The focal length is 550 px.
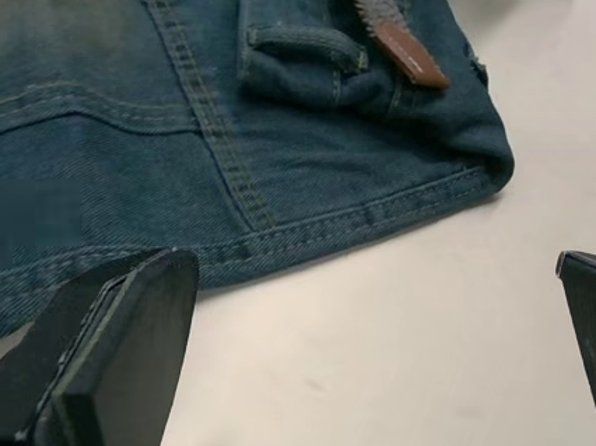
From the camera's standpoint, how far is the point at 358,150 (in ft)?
0.82

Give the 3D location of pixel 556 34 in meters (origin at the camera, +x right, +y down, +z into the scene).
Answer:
(0.176, -0.130, 0.367)

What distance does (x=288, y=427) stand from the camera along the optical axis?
0.19m

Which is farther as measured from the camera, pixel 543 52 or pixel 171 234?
pixel 543 52

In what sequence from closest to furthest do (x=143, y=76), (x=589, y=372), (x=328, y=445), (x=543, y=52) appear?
(x=589, y=372) → (x=328, y=445) → (x=143, y=76) → (x=543, y=52)

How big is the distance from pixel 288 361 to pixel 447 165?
0.12 metres

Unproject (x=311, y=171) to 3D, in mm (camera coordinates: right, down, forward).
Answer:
(6, -22, 238)

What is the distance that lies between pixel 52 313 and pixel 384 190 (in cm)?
18.8

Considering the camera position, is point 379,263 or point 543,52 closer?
point 379,263

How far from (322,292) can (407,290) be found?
3.7cm

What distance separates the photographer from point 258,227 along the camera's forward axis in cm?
22.1

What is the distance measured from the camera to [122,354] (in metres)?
0.07

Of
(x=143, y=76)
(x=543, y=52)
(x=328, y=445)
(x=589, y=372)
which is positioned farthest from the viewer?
(x=543, y=52)

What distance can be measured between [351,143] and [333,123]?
13mm

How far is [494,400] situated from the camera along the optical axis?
0.21 metres

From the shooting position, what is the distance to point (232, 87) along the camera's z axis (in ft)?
0.82

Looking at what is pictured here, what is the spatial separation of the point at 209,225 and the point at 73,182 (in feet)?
0.17

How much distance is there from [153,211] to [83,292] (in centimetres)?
14.3

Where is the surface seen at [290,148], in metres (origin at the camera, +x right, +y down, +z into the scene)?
(-0.003, -0.032, 0.241)

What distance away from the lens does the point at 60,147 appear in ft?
0.72

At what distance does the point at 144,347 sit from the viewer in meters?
0.07

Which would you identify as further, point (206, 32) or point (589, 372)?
point (206, 32)

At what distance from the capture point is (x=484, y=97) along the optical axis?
0.880 ft
